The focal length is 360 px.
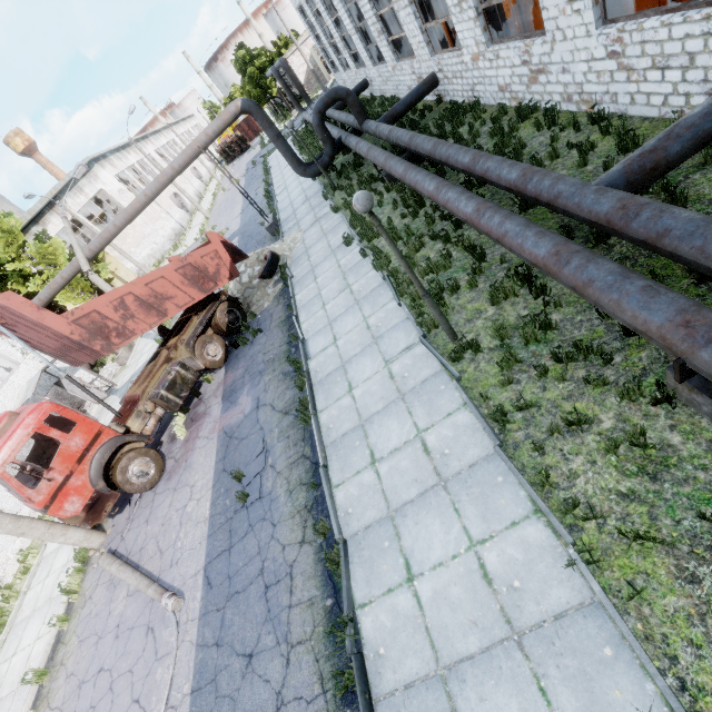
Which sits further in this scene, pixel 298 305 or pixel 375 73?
pixel 375 73

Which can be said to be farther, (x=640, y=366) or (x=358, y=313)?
(x=358, y=313)

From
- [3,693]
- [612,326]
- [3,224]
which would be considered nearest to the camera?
[612,326]

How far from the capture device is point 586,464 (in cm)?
458

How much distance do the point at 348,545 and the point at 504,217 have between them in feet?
20.7

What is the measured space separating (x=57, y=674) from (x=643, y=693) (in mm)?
11592

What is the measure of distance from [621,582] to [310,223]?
53.5 feet

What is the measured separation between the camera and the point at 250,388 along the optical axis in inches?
427

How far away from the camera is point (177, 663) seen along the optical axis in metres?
6.47

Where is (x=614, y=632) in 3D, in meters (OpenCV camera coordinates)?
(2.61, 2.79, 3.59)

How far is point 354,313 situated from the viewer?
9.95 m

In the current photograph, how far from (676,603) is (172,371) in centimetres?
1204

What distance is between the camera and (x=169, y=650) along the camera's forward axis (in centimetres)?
675

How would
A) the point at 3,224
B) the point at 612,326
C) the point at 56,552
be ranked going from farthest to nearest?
the point at 3,224
the point at 56,552
the point at 612,326

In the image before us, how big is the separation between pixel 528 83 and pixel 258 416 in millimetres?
12319

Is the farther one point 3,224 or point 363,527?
point 3,224

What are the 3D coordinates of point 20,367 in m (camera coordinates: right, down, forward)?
(-16.49, 0.57, 17.50)

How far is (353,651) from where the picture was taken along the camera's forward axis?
4.81m

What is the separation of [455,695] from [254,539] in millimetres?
4475

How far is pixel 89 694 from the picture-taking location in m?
7.28

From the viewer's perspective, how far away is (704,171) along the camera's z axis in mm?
6098

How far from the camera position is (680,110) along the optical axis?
7.04 metres

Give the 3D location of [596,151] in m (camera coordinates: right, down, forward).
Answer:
(5.42, -4.60, 8.02)
